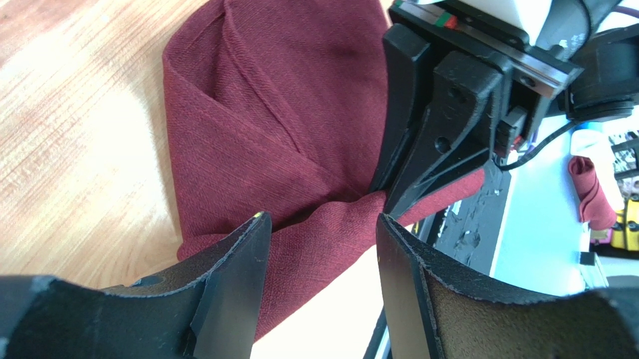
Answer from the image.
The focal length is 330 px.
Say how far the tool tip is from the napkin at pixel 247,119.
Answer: 7.4cm
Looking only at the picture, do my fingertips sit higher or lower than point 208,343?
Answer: higher
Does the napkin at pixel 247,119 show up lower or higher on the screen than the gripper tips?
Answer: higher
